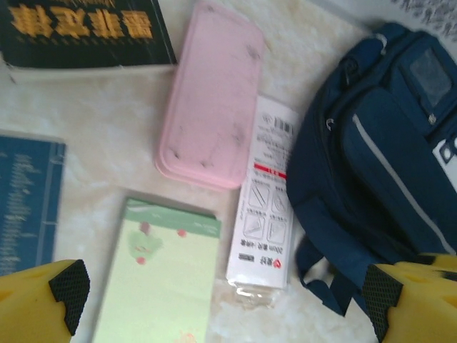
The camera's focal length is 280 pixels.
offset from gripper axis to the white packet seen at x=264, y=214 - 43 mm to the right, 105 mm down
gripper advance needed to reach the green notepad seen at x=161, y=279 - 109 mm
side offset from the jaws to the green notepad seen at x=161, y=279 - 56 mm to the left
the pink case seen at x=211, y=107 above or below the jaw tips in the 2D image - above
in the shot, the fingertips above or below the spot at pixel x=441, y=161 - below
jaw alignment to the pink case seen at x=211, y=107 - 15 mm to the left, 9 mm up
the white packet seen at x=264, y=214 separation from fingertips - 222 mm
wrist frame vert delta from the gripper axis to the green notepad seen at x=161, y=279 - 118 mm down
